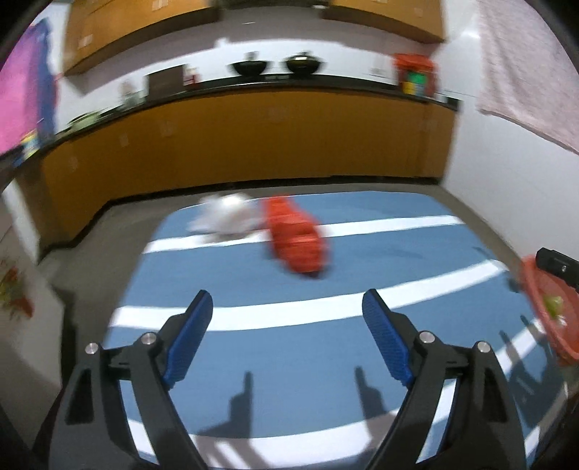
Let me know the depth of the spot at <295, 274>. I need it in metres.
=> Approximately 0.25 metres.
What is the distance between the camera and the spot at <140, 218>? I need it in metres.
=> Approximately 1.34 metres.
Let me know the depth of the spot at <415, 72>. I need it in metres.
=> Approximately 1.35 metres.
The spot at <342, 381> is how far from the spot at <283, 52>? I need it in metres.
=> Approximately 2.13 metres.
